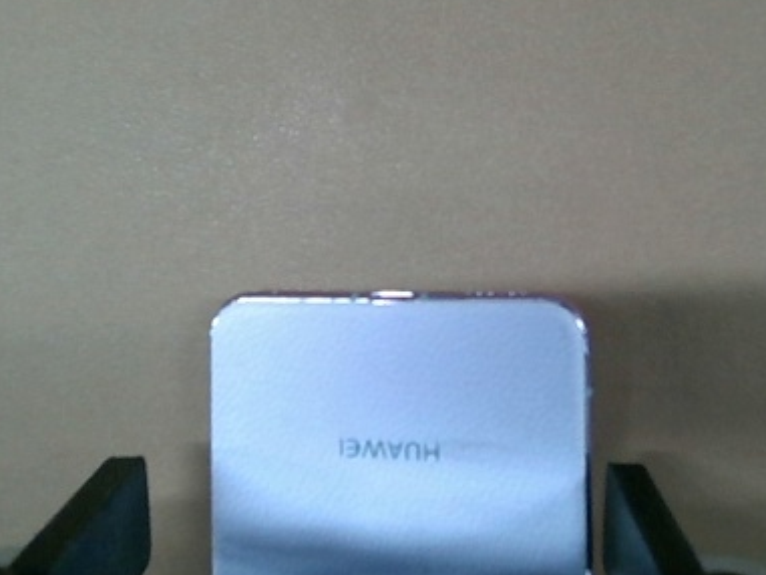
### How far are the gripper fingertips from the phone at (x=403, y=487) in millimetres?
Something like 19 millimetres.

